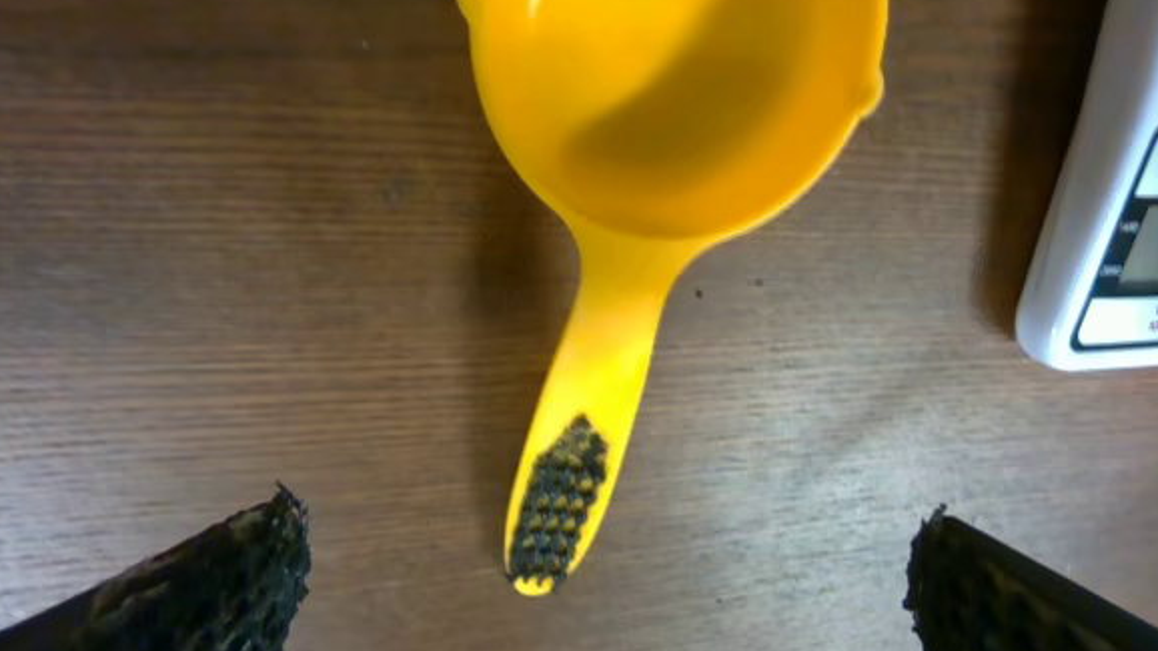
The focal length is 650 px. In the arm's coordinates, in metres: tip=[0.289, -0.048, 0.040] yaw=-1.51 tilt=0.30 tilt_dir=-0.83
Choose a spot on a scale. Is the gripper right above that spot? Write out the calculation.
Scale: at (1142, 287)
Where the gripper would land: (572, 434)
Error right in the picture ~ 0.138 m
Error up in the picture ~ 0.024 m
Picture right, in the arm's axes = (cos(yaw), sin(yaw)) = (cos(-1.51), sin(-1.51)) = (0.061, -0.998)
Picture up, in the arm's axes = (-sin(yaw), cos(yaw)) = (0.998, 0.061)
Move = error right * picture right + error up * picture up = 0.138 * (0.061, -0.998) + 0.024 * (0.998, 0.061) = (0.032, -0.136) m
Target = tip + move = (0.289, -0.048) + (0.032, -0.136) = (0.321, -0.184) m
Distance to move = sqrt(0.032**2 + (-0.136)**2) = 0.140 m
Lined up (within 0.02 m)? 0.140 >= 0.02, so no
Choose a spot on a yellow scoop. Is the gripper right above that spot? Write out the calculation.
Yellow scoop: at (680, 75)
Where the gripper would land: (572, 434)
Error right in the picture ~ 0.023 m
Error up in the picture ~ 0.069 m
Picture right, in the arm's axes = (cos(yaw), sin(yaw)) = (cos(-1.51), sin(-1.51)) = (0.061, -0.998)
Picture up, in the arm's axes = (-sin(yaw), cos(yaw)) = (0.998, 0.061)
Move = error right * picture right + error up * picture up = 0.023 * (0.061, -0.998) + 0.069 * (0.998, 0.061) = (0.070, -0.019) m
Target = tip + move = (0.289, -0.048) + (0.070, -0.019) = (0.359, -0.067) m
Distance to move = sqrt(0.070**2 + (-0.019)**2) = 0.073 m
Lined up (within 0.02 m)? 0.073 >= 0.02, so no
